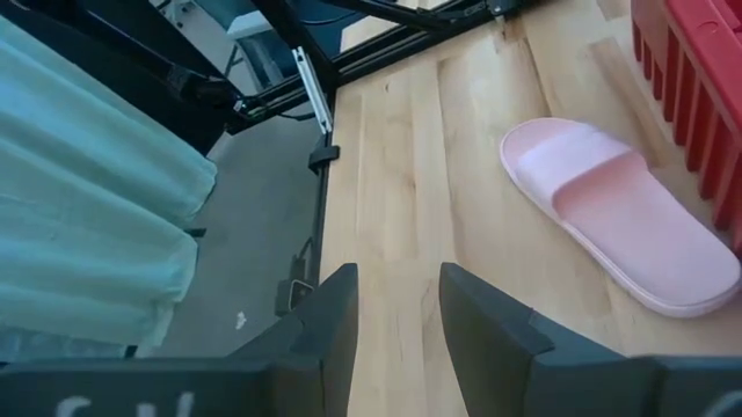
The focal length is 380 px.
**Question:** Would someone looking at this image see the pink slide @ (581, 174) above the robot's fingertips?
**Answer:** yes

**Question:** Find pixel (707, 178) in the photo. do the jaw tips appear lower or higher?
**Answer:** lower

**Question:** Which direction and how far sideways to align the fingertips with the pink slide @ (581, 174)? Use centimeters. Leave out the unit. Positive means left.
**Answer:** -18.7

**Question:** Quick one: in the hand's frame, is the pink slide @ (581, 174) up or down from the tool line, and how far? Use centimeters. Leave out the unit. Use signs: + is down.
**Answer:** 3.5

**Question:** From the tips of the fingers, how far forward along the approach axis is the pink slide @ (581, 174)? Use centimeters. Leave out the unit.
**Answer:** 24.3

